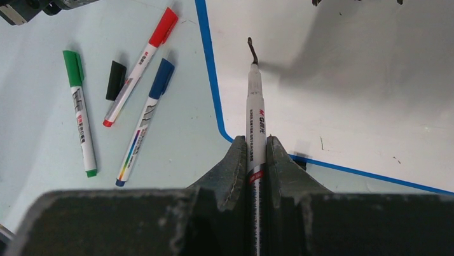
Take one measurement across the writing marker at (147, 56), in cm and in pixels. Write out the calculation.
True size: about 14.0 cm
Edge pixels: (107, 126), (173, 12)
Apparent size = sqrt((173 - 107)^2 + (126 - 12)^2) = 132 px
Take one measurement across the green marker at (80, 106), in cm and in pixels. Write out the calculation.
True size: about 14.0 cm
Edge pixels: (70, 51), (94, 175)
Apparent size = sqrt((94 - 70)^2 + (175 - 51)^2) = 126 px
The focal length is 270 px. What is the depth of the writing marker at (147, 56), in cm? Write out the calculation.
Distance from the camera = focal length * true size / apparent size = 270 * 14.0 / 132 = 28.6 cm
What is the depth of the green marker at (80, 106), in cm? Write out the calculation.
Distance from the camera = focal length * true size / apparent size = 270 * 14.0 / 126 = 30.0 cm
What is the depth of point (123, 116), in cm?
29.5
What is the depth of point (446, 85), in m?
0.150
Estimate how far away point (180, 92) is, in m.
0.287
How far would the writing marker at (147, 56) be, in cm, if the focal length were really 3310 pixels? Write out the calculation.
Distance from the camera = focal length * true size / apparent size = 3310 * 14.0 / 132 = 351.1 cm
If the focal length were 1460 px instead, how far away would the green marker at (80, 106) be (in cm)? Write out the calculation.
Distance from the camera = focal length * true size / apparent size = 1460 * 14.0 / 126 = 162.2 cm
